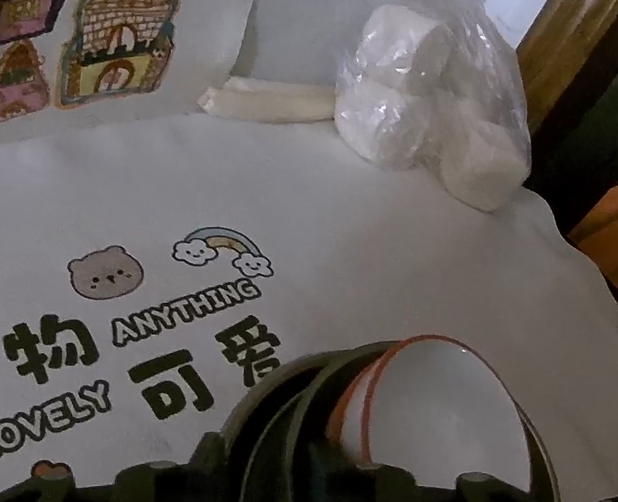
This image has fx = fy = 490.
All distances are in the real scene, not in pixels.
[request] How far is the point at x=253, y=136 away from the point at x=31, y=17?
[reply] The distance is about 195 millimeters.
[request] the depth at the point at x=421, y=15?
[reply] Roughly 351 millimeters.
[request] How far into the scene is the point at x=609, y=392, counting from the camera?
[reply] Roughly 359 millimeters from the viewpoint.
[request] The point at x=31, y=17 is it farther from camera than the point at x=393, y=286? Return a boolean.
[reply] false
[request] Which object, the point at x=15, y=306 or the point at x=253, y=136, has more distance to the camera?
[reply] It's the point at x=253, y=136.
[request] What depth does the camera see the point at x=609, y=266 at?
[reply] I'd say 731 millimeters.
